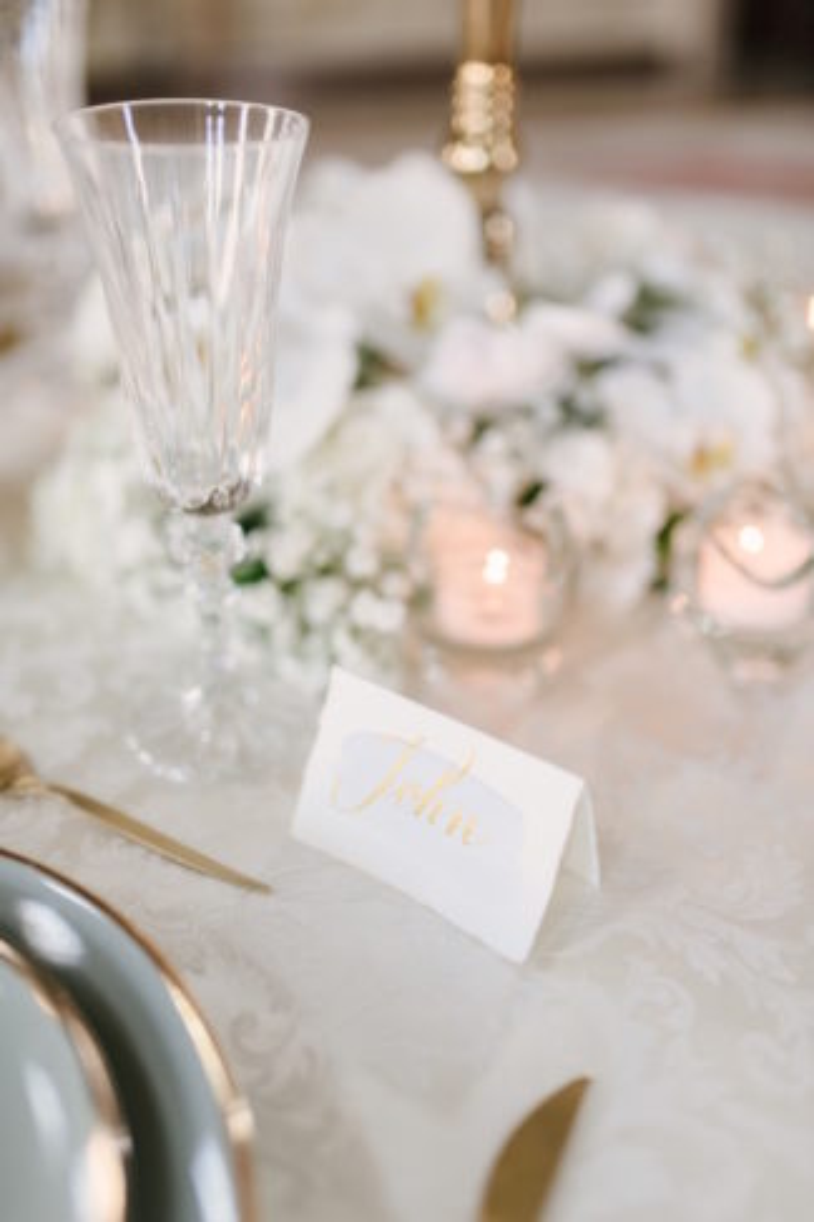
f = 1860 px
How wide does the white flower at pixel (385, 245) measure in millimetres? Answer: 83
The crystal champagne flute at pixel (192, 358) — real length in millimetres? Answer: 193
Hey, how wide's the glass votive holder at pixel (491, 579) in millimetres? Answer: 51
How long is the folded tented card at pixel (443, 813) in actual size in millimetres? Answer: 87
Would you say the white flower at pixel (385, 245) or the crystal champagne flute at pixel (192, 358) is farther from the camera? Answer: white flower
